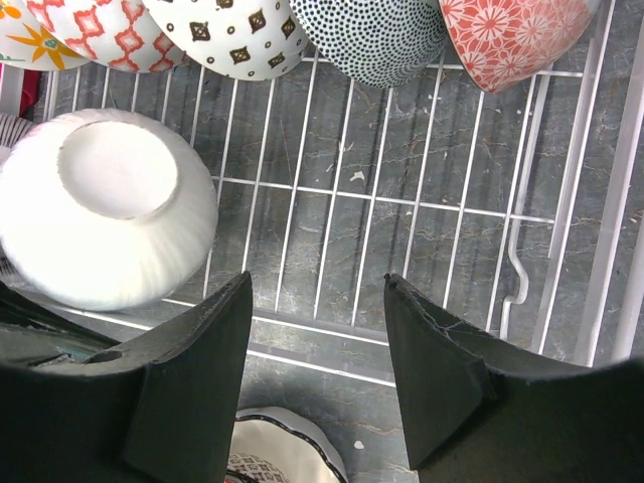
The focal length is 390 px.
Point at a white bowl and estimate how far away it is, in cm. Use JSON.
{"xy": [108, 200], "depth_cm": 19.6}
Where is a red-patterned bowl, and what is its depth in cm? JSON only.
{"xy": [504, 39], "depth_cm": 16.3}
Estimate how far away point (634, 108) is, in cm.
25.4
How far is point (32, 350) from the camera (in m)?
0.20
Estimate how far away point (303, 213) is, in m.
0.30
